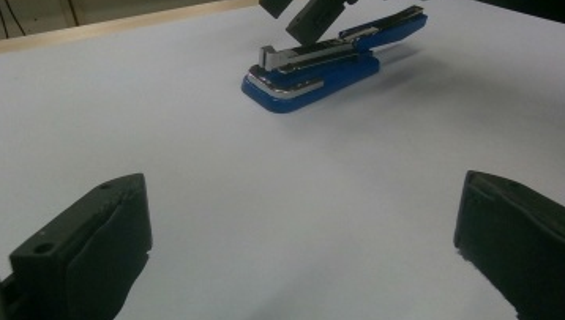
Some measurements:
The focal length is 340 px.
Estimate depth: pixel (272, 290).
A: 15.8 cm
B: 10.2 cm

A

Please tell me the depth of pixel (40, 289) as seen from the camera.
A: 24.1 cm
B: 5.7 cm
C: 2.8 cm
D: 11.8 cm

B

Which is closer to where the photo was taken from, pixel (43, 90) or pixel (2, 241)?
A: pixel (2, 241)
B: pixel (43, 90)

A

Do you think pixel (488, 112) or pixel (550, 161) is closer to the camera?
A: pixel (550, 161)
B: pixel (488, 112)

A

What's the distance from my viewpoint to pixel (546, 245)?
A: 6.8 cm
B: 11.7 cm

A

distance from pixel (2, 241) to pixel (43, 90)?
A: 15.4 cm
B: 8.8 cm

A

